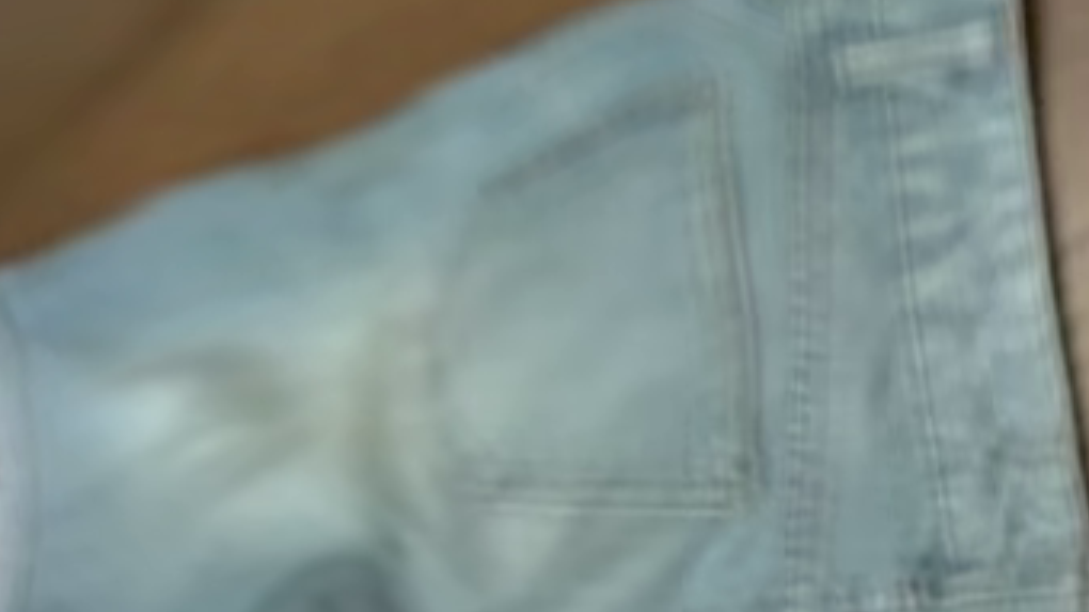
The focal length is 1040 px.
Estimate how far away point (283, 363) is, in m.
0.439
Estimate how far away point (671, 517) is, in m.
0.351
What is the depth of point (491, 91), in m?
0.388
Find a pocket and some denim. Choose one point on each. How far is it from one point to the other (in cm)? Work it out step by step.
Pocket: pixel (594, 376), depth: about 36.6 cm
Denim: pixel (523, 424), depth: about 38.0 cm
Gap in the image plane: about 3.2 cm
Depth gap = 38.0 - 36.6 = 1.4 cm
Distance = sqrt(gap in the image plane^2 + depth gap^2) = sqrt(3.2^2 + 1.4^2) = 3.5 cm
